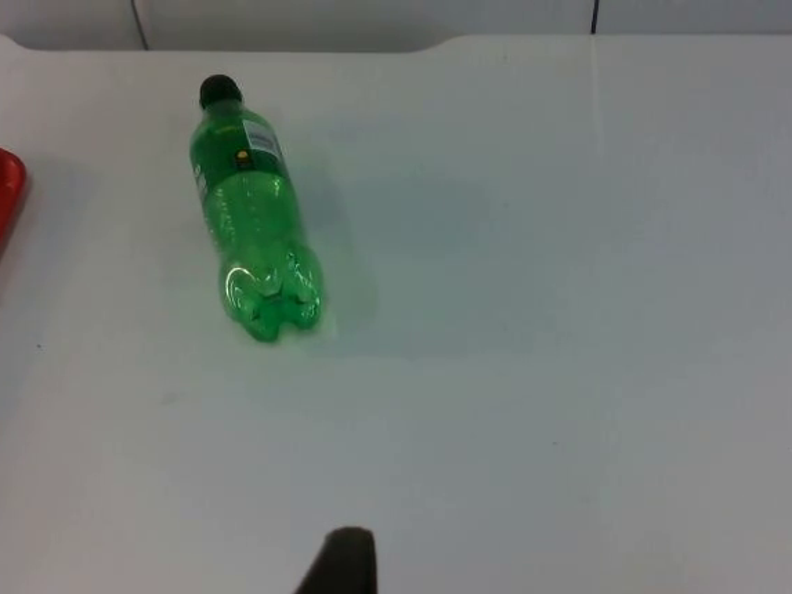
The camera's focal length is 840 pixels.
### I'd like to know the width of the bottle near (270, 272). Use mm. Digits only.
56

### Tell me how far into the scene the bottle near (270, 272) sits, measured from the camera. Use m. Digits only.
0.482

